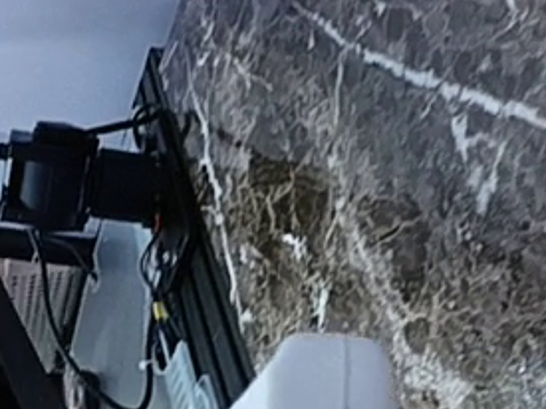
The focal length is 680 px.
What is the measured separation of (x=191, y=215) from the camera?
53.6 cm

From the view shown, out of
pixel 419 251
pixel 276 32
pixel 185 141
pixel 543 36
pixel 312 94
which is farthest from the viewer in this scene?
pixel 185 141

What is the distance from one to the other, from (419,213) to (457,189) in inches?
0.99

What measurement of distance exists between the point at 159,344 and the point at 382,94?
13.15 inches

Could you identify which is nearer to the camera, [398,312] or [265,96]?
[398,312]

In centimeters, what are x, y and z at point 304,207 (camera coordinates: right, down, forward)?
(1.7, 0.2, 37.1)

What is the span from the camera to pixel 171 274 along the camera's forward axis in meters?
0.548

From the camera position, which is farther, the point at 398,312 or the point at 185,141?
the point at 185,141

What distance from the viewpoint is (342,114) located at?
34.7cm

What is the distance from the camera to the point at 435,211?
0.270m

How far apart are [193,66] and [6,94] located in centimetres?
26.8

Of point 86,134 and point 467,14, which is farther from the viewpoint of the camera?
point 86,134

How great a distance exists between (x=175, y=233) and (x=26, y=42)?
309 mm

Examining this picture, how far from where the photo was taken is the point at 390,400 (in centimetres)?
7.0

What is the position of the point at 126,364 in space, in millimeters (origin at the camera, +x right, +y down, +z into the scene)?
(-148, 162, 665)

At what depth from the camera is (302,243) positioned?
36.9 centimetres

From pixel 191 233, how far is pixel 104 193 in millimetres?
91

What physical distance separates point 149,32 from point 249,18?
269 millimetres

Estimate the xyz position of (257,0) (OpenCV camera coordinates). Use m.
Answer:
(-0.012, -0.146, 0.476)

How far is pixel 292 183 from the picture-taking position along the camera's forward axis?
1.270 feet

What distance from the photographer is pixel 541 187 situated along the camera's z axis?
0.219 meters

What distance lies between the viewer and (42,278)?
3.049ft

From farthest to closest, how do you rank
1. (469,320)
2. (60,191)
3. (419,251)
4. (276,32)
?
1. (60,191)
2. (276,32)
3. (419,251)
4. (469,320)
